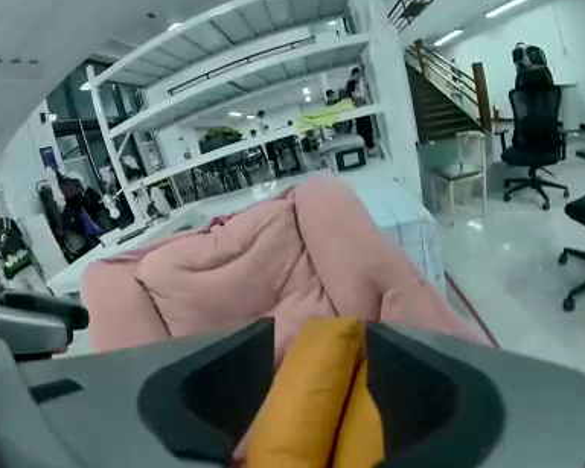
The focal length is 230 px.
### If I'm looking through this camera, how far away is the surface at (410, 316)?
It's 14.3 inches away.

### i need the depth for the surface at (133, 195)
Looks like 60.7 inches.

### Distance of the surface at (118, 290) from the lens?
16.6 inches, roughly.

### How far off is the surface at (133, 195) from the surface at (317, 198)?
That's roughly 63.8 inches.

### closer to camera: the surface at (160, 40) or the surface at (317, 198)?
Should be the surface at (317, 198).

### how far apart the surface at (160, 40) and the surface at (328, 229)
Roughly 62.8 inches in a straight line.

